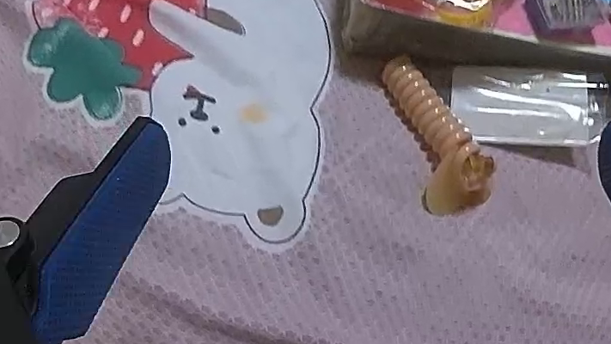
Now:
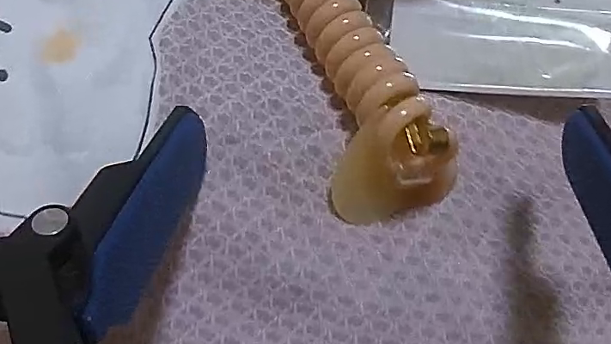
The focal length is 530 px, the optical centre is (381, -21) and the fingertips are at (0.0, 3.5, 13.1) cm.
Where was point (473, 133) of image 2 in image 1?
[499, 166]
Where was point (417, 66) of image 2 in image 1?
[469, 126]
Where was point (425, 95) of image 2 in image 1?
[475, 142]
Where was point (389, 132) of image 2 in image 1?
[460, 159]
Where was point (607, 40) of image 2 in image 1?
[578, 113]
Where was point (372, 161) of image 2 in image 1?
[449, 177]
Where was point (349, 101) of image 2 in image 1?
[434, 145]
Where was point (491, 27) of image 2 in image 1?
[509, 105]
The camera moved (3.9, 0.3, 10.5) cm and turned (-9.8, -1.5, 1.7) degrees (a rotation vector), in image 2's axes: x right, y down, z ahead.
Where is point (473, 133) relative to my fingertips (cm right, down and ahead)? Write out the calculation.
Match in image 1: (499, 166)
Lens distortion: too large to triangulate
Estimated depth ≈ 14.1 cm
Right of the camera ≈ 2.5 cm
Down from the camera ≈ 4.3 cm
From the fingertips = (right, down, depth) - fingertips = (2.5, 4.3, 14.1) - (0.0, 3.5, 13.1) = (2.5, 0.8, 1.0) cm
Would the fingertips close on that exact spot? maybe
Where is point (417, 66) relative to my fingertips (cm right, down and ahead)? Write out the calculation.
Match in image 1: (469, 126)
Lens distortion: too large to triangulate
Estimated depth ≈ 14.7 cm
Right of the camera = (x - centre x) · depth / focal length = (417 - 381) · 14.7 / 530 = 1.0 cm
Down from the camera = (y - centre y) · depth / focal length = (66 - (-21)) · 14.7 / 530 = 2.4 cm
From the fingertips = (right, down, depth) - fingertips = (1.0, 2.4, 14.7) - (0.0, 3.5, 13.1) = (1.0, -1.1, 1.6) cm
Would the fingertips close on that exact spot? no
